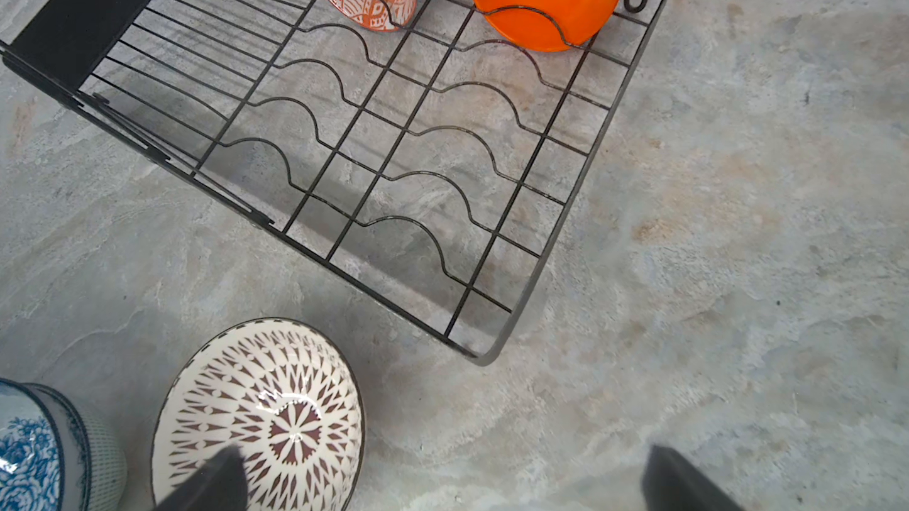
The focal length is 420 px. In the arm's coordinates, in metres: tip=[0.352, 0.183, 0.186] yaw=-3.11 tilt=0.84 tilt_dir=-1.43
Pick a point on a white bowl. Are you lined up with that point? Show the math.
White bowl: pixel (262, 393)
Going straight down, the gripper lands at: (479, 427)
Offset right in the picture: about -0.130 m
Offset up in the picture: about 0.020 m
Picture right, in the arm's axes = (cos(yaw), sin(yaw)) = (cos(-3.11), sin(-3.11)) = (-1.000, -0.032)
Picture up, in the arm's axes = (-sin(yaw), cos(yaw)) = (0.032, -1.000)
Move = offset right * picture right + offset up * picture up = -0.130 * (-1.000, -0.032) + 0.020 * (0.032, -1.000) = (0.131, -0.016) m
Goal = tip + move = (0.352, 0.183) + (0.131, -0.016) = (0.483, 0.167) m
Distance to move = sqrt(0.131^2 + (-0.016)^2) = 0.132 m
Lined up (within 0.02 m)? 0.132 >= 0.02, so no
